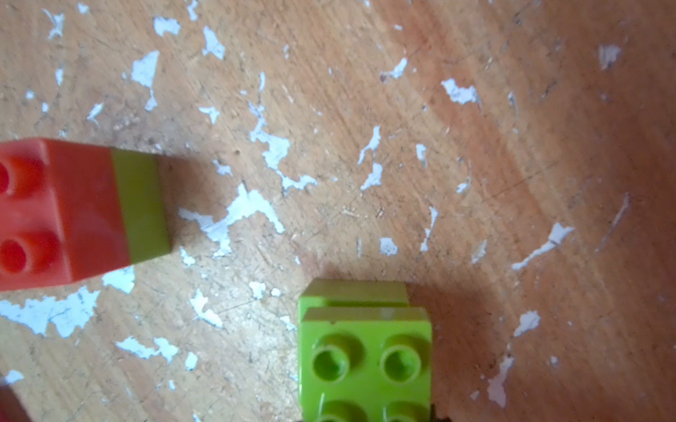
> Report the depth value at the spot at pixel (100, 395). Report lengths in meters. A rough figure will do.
0.13
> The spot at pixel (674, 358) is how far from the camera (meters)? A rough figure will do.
0.10
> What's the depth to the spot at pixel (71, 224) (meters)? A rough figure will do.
0.09
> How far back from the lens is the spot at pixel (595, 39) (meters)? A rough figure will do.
0.10
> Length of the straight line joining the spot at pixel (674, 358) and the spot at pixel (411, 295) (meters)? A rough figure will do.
0.09
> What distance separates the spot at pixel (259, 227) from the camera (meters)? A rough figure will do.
0.12
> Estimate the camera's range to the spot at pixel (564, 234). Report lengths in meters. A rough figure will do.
0.11
